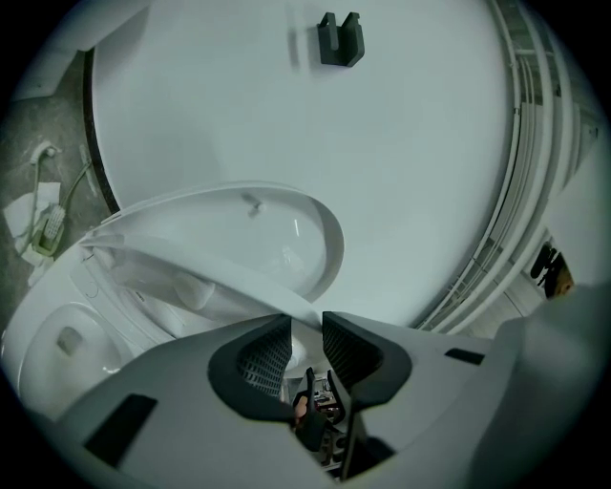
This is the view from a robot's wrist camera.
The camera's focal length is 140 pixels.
So which is further, pixel [403, 164] or pixel [403, 261]?
Answer: pixel [403, 261]
What distance is pixel [289, 213] from the camera at, in inches?
Answer: 10.8
Which is nearer to us in this shot, pixel [210, 138] or pixel [198, 247]?
Answer: pixel [198, 247]
How much farther into the scene does pixel [291, 260] lie than pixel [208, 219], in inches?
Answer: 4.1
How far is pixel [210, 138] to pixel [291, 260], in inches?
Answer: 17.4
